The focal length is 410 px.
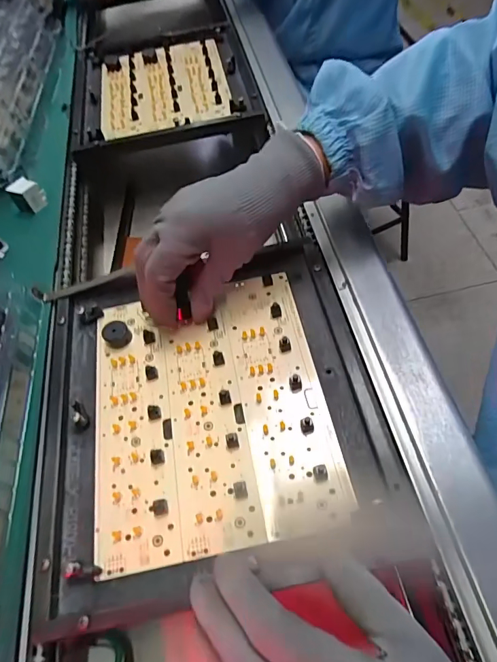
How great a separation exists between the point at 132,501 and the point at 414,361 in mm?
220

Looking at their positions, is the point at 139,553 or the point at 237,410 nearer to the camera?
the point at 139,553

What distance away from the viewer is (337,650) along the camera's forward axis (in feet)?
0.548

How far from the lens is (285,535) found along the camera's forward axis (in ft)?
0.784

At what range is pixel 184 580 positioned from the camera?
0.229m

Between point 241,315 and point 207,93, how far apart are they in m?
0.353

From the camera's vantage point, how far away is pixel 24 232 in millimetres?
427

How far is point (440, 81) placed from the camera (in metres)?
0.311

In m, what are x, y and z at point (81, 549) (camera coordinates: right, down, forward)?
(-0.107, 0.141, 0.248)

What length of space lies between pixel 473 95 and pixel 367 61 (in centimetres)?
57.7

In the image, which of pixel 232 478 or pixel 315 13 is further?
pixel 315 13

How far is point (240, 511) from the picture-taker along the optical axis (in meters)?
0.252

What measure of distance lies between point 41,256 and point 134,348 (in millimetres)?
151

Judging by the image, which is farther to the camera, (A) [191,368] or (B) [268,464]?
(A) [191,368]

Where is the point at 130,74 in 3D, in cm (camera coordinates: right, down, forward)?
(-15.8, -33.9, 60.3)

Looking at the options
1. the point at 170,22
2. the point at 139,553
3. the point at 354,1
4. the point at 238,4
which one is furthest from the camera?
the point at 170,22

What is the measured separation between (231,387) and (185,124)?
34.9 centimetres

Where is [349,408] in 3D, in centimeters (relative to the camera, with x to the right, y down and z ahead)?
(7.2, 5.8, 28.4)

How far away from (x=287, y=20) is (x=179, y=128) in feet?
1.219

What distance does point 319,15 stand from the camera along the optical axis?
28.71 inches

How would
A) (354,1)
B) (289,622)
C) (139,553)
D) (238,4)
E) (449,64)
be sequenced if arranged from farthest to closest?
(354,1)
(238,4)
(449,64)
(139,553)
(289,622)

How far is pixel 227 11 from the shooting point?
2.212ft

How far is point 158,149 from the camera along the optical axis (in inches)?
20.87
